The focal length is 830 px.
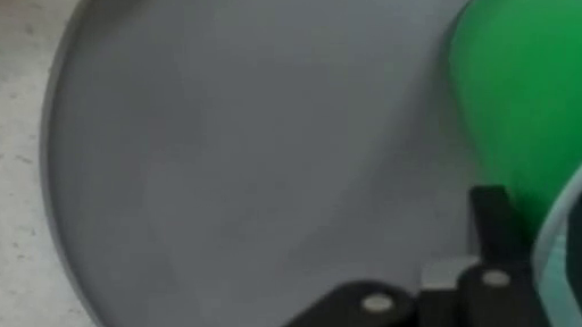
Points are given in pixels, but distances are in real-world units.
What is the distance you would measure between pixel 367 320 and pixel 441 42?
0.162m

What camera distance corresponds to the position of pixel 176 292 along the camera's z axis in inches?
12.44

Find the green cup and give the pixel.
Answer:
[542, 67]

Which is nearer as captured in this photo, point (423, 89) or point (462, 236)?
point (423, 89)

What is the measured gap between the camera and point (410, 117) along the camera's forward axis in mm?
274

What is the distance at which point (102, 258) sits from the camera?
0.305 m

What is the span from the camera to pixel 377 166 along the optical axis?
28.5 centimetres

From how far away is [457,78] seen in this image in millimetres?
244

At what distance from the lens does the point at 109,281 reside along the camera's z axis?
310 millimetres

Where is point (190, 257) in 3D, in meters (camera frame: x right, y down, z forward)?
(-0.036, 0.034, 0.309)

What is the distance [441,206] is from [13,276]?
162mm

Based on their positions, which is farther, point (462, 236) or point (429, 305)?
point (462, 236)

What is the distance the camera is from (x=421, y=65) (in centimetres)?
26.4

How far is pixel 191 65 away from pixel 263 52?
23 mm

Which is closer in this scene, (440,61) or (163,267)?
(440,61)

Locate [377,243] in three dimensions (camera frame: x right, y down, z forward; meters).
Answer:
(0.032, 0.029, 0.301)

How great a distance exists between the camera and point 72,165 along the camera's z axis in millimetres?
285

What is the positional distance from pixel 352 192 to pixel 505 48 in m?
0.103
